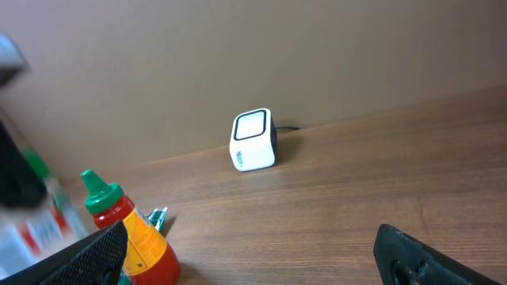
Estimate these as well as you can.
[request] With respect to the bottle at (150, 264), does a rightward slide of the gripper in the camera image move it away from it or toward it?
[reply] Away from it
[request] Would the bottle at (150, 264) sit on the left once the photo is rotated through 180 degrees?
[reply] No
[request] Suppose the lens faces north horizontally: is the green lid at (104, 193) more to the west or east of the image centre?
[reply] West
